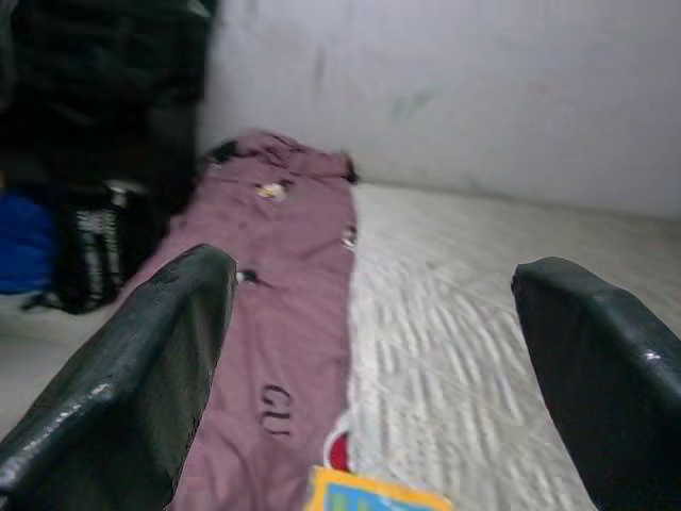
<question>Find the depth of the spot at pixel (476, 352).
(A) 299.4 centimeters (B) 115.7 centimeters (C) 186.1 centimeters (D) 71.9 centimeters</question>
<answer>(D)</answer>
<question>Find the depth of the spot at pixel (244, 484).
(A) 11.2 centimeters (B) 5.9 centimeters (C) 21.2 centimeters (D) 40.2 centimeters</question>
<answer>(D)</answer>
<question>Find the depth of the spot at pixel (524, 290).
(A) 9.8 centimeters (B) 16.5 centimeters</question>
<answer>(A)</answer>
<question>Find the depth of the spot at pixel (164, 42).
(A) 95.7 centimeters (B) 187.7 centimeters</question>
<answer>(A)</answer>
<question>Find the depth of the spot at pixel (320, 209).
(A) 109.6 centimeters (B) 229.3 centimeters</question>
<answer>(A)</answer>
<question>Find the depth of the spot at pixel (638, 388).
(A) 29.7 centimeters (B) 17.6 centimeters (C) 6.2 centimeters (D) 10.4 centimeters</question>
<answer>(C)</answer>
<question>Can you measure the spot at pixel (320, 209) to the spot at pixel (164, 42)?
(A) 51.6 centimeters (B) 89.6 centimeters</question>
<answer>(A)</answer>
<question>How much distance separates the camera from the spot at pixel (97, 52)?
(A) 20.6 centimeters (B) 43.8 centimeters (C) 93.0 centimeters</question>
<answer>(C)</answer>
